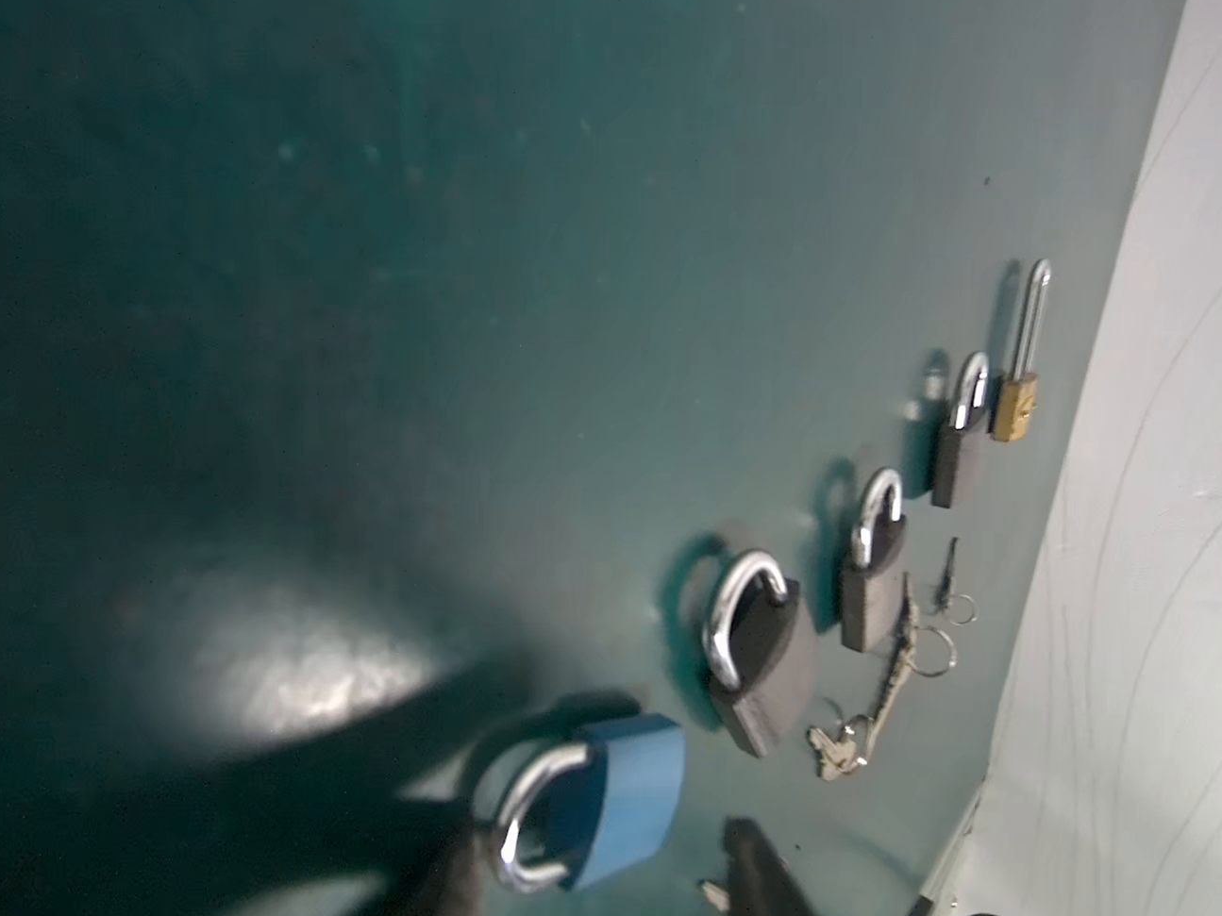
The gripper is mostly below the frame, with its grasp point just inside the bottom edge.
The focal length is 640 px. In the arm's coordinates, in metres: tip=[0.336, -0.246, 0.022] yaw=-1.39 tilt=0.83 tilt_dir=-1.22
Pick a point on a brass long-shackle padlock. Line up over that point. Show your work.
Brass long-shackle padlock: pixel (1018, 408)
Going straight down, the gripper lands at: (521, 808)
Gap right in the picture: about 0.281 m
Gap up in the picture: about 0.021 m
Picture right, in the arm's axes = (cos(yaw), sin(yaw)) = (cos(-1.39), sin(-1.39)) = (0.180, -0.984)
Picture up, in the arm's axes = (-sin(yaw), cos(yaw)) = (0.984, 0.180)
Move = gap right * picture right + gap up * picture up = 0.281 * (0.180, -0.984) + 0.021 * (0.984, 0.180) = (0.071, -0.273) m
New position = tip + move = (0.336, -0.246) + (0.071, -0.273) = (0.407, -0.519) m
Distance to move = sqrt(0.071^2 + (-0.273)^2) = 0.282 m
Lined up before moving (within 0.02 m)? 0.282 >= 0.02, so no
